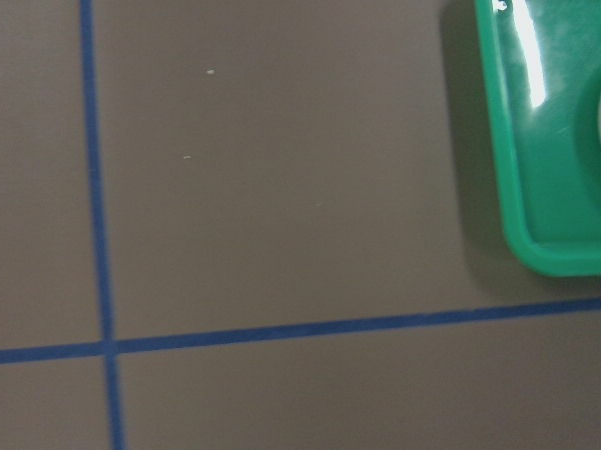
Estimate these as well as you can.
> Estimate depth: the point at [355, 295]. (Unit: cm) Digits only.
35.9
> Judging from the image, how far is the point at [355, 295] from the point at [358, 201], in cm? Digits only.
7.3
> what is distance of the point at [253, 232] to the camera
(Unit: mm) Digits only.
363
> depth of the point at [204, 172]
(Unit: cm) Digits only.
36.7
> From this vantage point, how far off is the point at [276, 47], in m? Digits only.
0.379
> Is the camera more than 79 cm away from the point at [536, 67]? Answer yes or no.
No
